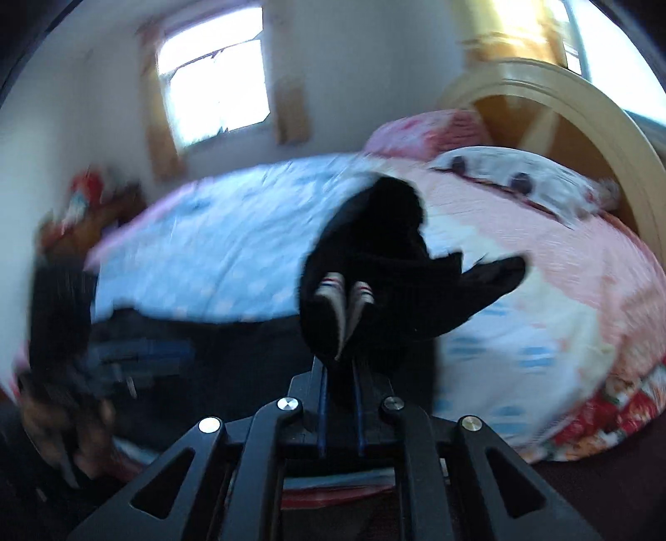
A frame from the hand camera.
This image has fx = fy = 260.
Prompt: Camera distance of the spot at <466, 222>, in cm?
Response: Approx. 42.8 cm

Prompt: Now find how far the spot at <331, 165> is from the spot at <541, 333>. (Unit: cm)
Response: Approx. 111.9 cm

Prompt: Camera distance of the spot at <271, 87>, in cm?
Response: Approx. 162.5 cm

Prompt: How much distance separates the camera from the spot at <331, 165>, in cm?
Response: Approx. 108.4 cm

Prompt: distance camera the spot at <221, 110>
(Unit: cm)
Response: Approx. 186.0 cm

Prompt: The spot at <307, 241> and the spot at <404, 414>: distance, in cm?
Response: Approx. 41.7 cm

